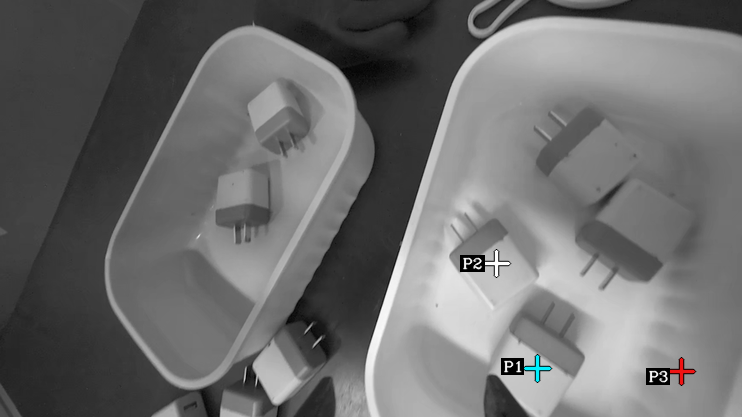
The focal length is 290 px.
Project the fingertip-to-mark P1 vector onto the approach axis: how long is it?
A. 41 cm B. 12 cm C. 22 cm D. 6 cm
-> D
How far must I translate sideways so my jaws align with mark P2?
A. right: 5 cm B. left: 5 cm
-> A
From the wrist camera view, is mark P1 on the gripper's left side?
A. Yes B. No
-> B
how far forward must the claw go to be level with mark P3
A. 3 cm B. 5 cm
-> B
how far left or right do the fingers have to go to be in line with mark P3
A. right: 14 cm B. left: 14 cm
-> A
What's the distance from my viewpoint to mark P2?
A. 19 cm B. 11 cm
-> A
